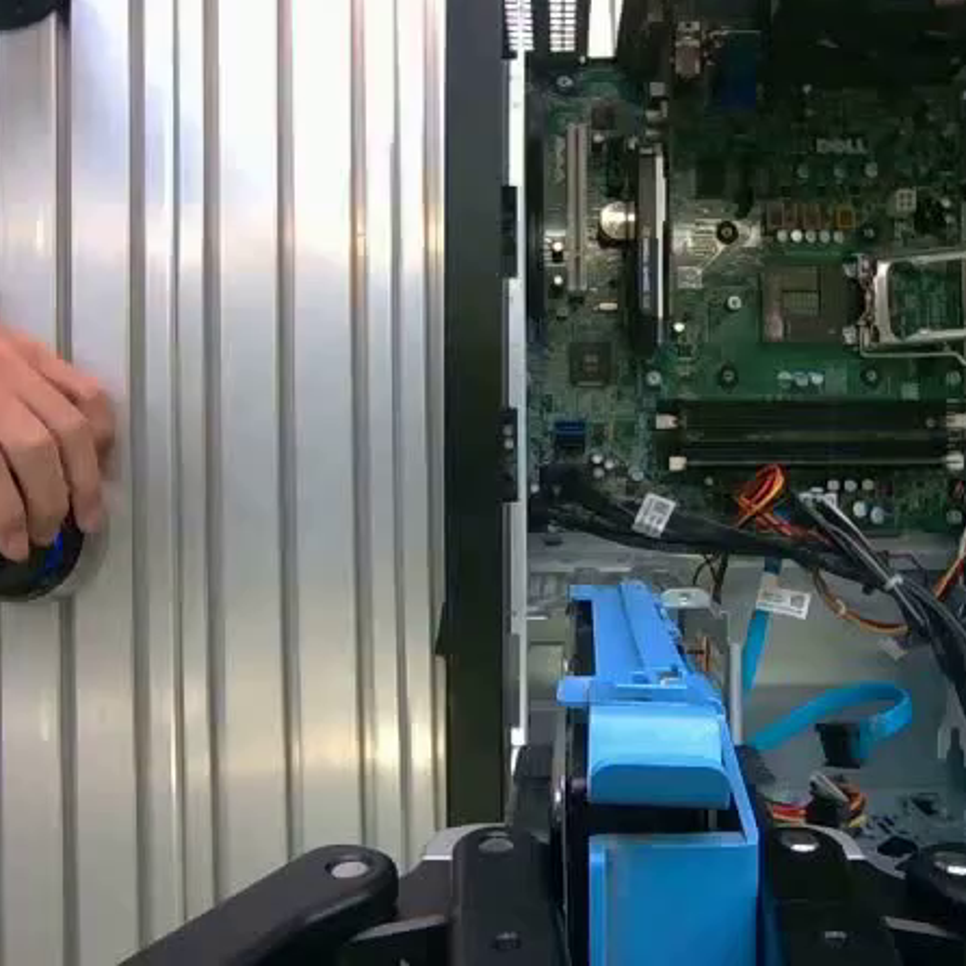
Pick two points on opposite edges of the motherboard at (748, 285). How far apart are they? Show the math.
Actual span ≈ 20.5 cm
Endpoints: (741, 482), (757, 88)
Apparent span = √((757 − 741)² + (482 − 88)²) = 394 px
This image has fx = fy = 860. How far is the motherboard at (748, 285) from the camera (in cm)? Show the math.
Distance = focal length × actual span / apparent span = 860 × 20.5 / 394 = 44.7 cm
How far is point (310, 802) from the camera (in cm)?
45.8
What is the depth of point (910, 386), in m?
0.45
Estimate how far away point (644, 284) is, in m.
0.38
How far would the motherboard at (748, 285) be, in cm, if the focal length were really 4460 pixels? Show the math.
Distance = focal length × actual span / apparent span = 4460 × 20.5 / 394 = 232.1 cm
